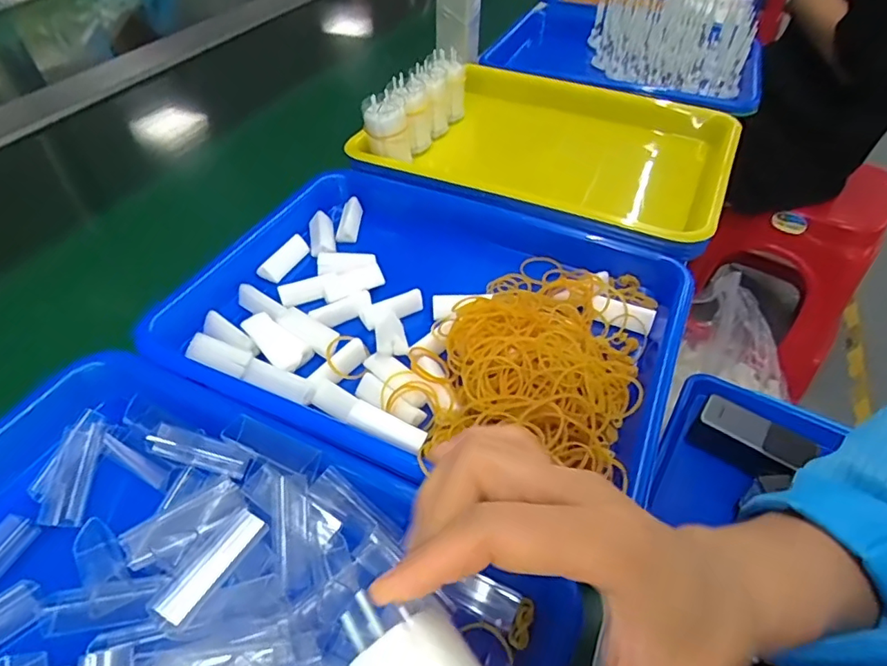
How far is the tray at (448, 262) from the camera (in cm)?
37.7
